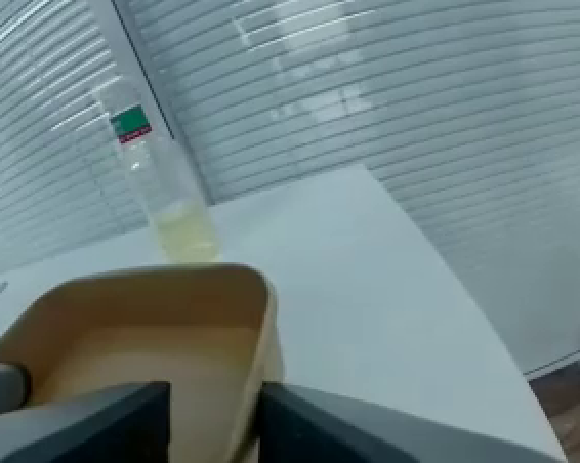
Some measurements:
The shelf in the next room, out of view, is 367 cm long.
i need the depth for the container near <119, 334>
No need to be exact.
15 cm
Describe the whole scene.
A tilted view shows a white table with an open tan bin in the lower left and a clear bottle holding some pale yellow liquid behind it. Behind the table are glass panels with pale horizontal blinds. Dark gripper fingers reach in along the bottom edge, and a bit of brown floor shows at the lower right.
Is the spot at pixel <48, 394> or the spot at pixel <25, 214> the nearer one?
the spot at pixel <48, 394>
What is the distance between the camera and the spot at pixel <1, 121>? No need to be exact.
40 cm
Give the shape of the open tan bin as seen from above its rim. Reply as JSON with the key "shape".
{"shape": "rectangular with rounded corners"}
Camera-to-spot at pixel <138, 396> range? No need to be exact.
8 cm
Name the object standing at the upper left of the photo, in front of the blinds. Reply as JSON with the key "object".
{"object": "bottle"}
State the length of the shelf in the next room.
367 cm
